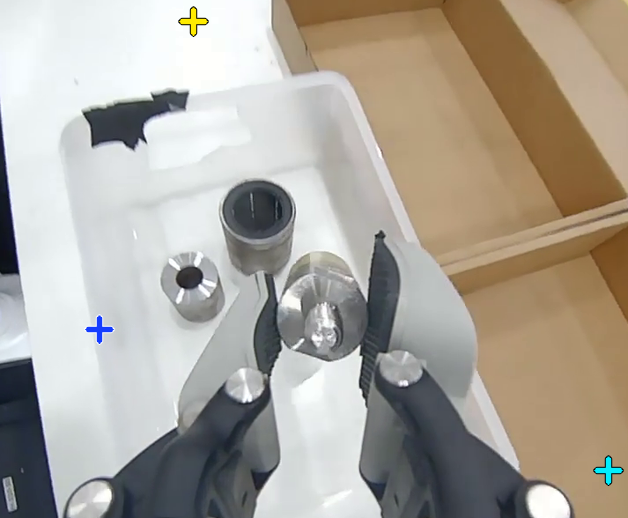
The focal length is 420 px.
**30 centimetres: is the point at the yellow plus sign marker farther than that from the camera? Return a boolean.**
True

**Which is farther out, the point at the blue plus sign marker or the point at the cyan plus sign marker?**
Looks like the point at the cyan plus sign marker.

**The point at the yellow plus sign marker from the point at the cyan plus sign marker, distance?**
approx 56.6 centimetres

